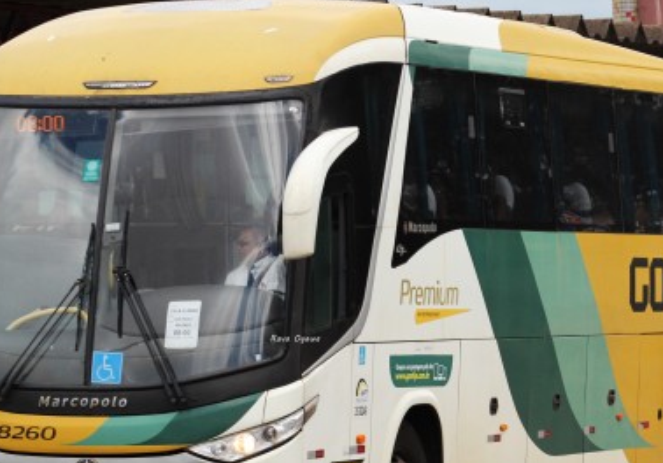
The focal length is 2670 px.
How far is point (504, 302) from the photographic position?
58.4 ft

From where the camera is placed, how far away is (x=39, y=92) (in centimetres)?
1568

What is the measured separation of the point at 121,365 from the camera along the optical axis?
1481cm

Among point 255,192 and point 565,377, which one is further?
point 565,377

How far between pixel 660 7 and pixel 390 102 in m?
55.9

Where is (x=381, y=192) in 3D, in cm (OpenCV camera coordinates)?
(30, -24, 1607)

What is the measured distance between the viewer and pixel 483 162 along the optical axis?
17617mm

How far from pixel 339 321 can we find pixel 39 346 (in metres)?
1.77

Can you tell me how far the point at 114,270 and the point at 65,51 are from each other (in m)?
1.64

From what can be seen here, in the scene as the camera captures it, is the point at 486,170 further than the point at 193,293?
Yes

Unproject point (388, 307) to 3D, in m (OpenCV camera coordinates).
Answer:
(0.34, 0.46, 16.11)

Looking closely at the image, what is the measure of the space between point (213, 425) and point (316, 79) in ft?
7.13

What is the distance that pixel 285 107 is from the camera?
1531cm

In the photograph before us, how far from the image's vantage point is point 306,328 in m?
15.1

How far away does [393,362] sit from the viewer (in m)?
16.2

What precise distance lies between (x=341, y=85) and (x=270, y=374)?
190 centimetres

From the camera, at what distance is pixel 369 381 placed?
15796 mm

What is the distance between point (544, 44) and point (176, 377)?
207 inches

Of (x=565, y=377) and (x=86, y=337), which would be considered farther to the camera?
(x=565, y=377)

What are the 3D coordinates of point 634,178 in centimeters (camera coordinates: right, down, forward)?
(226, -40, 2001)

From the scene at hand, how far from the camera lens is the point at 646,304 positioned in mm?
20061
